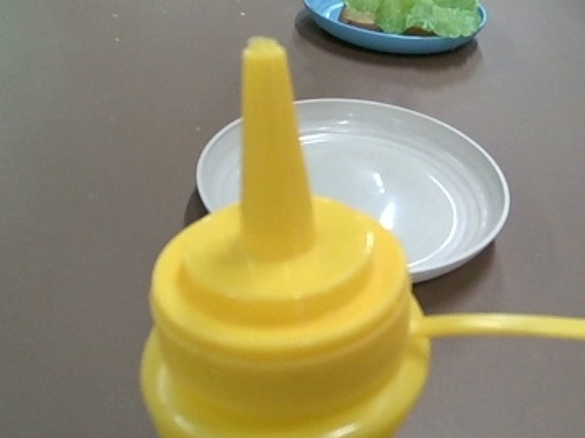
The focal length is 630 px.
Of the spot at pixel (48, 318) and the spot at pixel (571, 8), the one nearer the lens is the spot at pixel (48, 318).
From the camera's viewpoint, the farther of the spot at pixel (398, 132) and the spot at pixel (85, 30) is the spot at pixel (85, 30).
The estimated depth of the spot at pixel (378, 178) from the camera is 17.3 in.
From the look of it, the spot at pixel (48, 173) is 17.3 in from the camera.
The distance of the spot at pixel (85, 30) from the spot at pixel (48, 318) is about 15.1 in.
The distance from the camera to the spot at pixel (331, 118) is 18.9 in.
